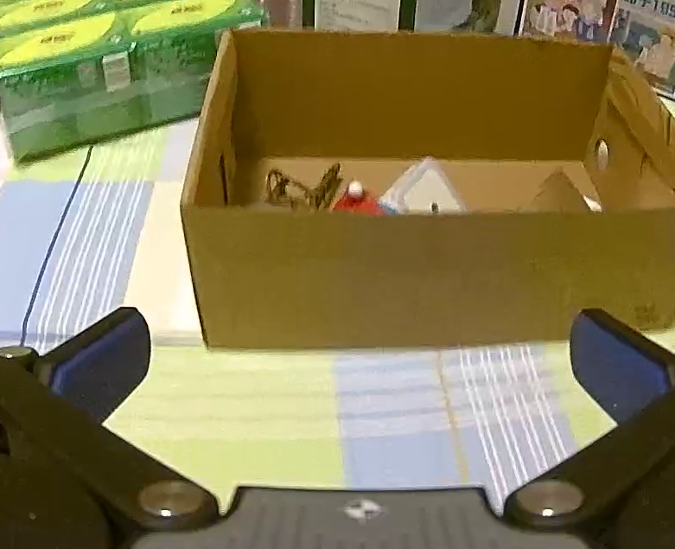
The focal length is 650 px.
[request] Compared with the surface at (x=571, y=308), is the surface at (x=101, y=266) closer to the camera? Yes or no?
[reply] no
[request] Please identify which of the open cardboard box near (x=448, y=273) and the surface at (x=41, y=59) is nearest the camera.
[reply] The open cardboard box near (x=448, y=273) is in front.
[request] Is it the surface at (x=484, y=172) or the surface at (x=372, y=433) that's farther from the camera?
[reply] The surface at (x=484, y=172) is further away.
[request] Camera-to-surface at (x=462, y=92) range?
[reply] 51.9 cm or so.
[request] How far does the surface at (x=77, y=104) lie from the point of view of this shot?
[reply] Approximately 52.7 cm.
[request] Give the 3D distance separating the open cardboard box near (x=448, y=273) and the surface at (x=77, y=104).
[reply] Best guess: 36.4 cm.
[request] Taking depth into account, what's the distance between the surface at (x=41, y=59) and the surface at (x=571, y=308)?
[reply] Somewhere around 46.7 cm.
